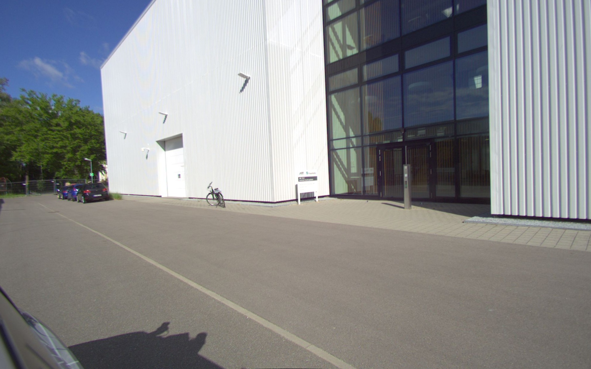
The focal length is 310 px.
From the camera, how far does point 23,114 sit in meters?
44.6

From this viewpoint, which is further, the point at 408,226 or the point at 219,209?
the point at 219,209

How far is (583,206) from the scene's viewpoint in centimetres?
640

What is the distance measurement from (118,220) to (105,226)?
4.81ft

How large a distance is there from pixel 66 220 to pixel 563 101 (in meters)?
17.2

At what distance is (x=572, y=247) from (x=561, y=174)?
2398mm

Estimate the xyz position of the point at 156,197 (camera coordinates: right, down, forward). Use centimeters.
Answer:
(-1092, 110, 2488)

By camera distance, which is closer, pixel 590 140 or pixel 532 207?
pixel 590 140

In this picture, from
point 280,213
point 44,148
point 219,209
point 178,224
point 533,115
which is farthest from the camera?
point 44,148

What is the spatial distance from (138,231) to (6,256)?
122 inches

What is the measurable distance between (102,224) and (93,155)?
47.1 m

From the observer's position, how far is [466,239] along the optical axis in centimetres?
591

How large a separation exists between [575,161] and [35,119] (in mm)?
59546

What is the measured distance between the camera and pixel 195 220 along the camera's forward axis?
10678 millimetres

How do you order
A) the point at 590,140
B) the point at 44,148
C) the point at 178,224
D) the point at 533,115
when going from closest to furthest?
the point at 590,140, the point at 533,115, the point at 178,224, the point at 44,148

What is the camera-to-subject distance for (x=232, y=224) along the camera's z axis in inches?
363

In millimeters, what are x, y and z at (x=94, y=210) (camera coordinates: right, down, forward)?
(-11251, 1496, 17627)

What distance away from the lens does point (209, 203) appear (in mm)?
14892

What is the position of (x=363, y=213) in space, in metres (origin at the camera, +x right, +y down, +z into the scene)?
(2.38, 0.95, 9.97)

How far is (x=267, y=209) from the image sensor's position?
1246 centimetres

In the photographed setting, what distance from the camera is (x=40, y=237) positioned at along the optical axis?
28.7ft

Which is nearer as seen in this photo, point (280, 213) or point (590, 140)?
point (590, 140)

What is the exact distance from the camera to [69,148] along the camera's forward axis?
45559 millimetres
